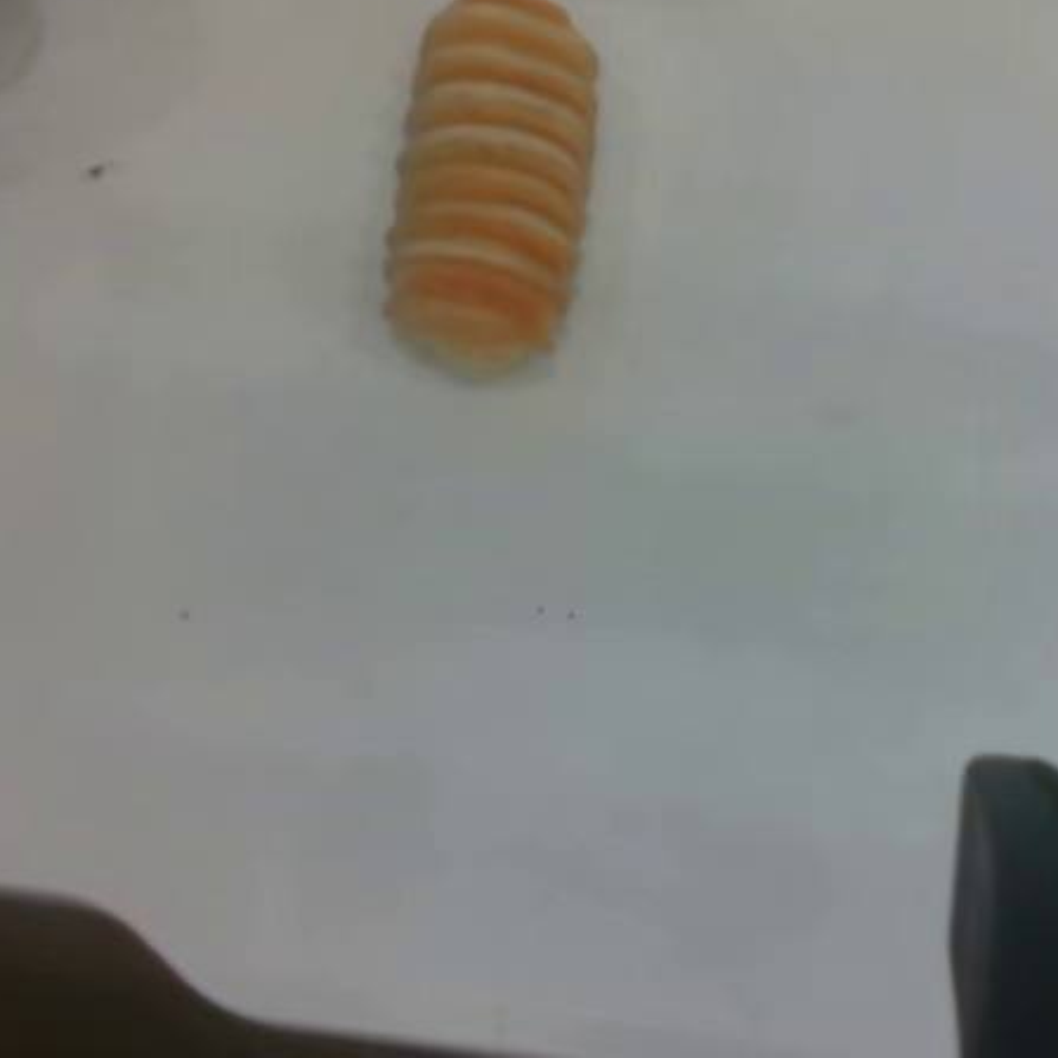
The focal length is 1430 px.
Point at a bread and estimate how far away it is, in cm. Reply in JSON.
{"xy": [497, 166], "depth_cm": 47.1}
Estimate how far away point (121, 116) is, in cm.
52.2
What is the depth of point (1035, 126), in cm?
54.5
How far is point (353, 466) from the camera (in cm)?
46.5
